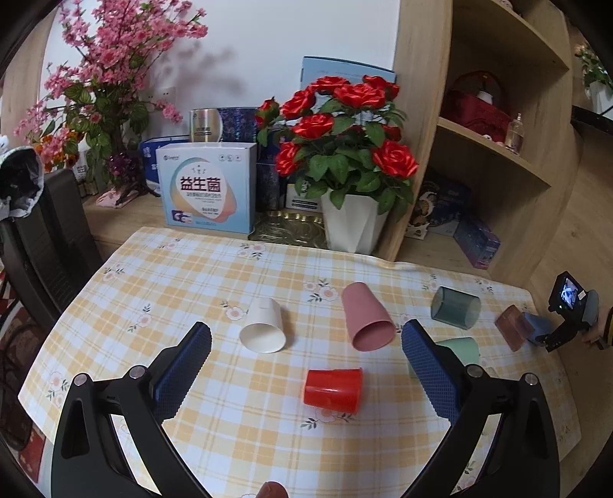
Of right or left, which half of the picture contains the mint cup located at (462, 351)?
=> right
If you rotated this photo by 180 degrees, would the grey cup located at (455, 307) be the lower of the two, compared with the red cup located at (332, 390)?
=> yes
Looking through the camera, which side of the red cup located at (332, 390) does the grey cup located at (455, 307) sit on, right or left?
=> right
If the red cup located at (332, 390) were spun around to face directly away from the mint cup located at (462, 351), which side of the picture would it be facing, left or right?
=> left
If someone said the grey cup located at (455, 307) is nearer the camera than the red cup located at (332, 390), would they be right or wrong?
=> wrong
